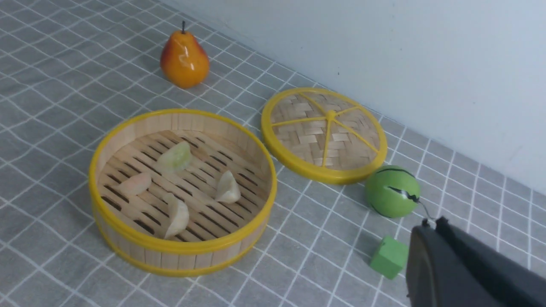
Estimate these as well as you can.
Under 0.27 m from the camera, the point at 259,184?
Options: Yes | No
No
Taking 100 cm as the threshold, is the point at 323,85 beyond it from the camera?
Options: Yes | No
No
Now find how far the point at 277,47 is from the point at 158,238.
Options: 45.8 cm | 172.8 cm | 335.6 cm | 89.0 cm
45.8 cm
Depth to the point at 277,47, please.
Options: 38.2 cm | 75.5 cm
75.5 cm
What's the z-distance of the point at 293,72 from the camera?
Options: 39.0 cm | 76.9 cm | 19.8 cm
76.9 cm
